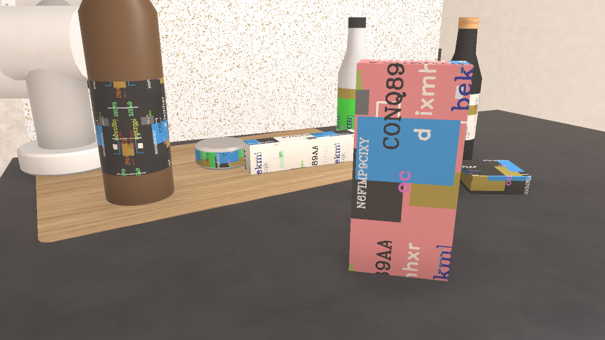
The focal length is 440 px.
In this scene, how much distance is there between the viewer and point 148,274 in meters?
0.401

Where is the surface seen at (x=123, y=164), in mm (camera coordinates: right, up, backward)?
(-220, 7, -535)

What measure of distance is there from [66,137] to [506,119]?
0.956m

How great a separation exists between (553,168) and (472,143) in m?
0.130

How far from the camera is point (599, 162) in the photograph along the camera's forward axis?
2.404 ft

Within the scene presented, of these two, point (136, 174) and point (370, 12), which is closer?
point (136, 174)

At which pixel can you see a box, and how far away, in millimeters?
(493, 177), 586 millimeters

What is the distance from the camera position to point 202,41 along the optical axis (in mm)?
1097

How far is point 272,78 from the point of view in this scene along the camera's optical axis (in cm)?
120.0

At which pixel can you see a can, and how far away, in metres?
[219, 153], 0.678 metres

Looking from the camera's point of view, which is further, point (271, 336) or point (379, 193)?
point (379, 193)

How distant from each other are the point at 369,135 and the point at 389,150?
2.1cm

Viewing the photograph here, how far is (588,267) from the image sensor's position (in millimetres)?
414

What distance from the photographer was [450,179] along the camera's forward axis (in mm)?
361

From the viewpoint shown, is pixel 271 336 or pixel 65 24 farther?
pixel 65 24

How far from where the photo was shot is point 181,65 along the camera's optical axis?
3.586 feet

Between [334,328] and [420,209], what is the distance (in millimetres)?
123

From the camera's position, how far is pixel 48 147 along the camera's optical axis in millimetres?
675

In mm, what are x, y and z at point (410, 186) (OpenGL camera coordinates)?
(91, -14, -370)
